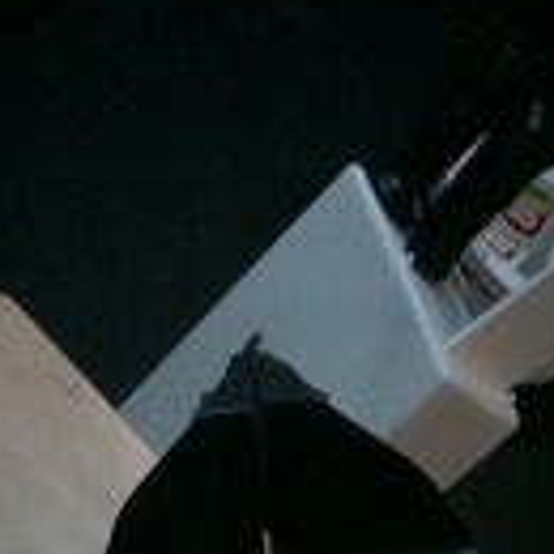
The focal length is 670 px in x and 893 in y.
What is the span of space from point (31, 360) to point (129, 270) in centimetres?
17.5

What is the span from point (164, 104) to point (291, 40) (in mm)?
129

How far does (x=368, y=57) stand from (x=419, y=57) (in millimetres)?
53

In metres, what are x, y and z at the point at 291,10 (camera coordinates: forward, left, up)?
(0.539, -0.012, 0.161)

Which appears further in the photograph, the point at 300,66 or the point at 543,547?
the point at 300,66

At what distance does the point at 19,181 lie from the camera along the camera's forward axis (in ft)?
1.194

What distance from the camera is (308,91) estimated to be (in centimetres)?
49.2

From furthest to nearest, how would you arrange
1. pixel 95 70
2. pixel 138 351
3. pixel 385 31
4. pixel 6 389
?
pixel 385 31
pixel 95 70
pixel 138 351
pixel 6 389

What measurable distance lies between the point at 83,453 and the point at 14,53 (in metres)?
0.299

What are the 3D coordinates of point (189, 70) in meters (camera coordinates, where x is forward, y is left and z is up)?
(0.460, 0.060, 0.107)

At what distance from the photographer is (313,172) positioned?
1.466 feet

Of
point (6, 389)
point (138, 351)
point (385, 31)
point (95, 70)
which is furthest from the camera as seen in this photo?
point (385, 31)

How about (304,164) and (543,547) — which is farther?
(304,164)

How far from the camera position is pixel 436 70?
0.565 metres

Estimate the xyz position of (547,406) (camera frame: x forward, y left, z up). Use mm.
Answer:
(413, -164, -59)

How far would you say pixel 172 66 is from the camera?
1.498ft

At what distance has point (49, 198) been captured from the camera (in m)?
0.364

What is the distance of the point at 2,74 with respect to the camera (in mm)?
401

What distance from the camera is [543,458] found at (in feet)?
1.284

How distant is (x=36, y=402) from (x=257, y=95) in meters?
0.319

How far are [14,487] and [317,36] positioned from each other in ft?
1.383

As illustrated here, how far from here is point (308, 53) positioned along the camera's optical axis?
515mm

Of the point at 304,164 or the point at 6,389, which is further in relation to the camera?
the point at 304,164
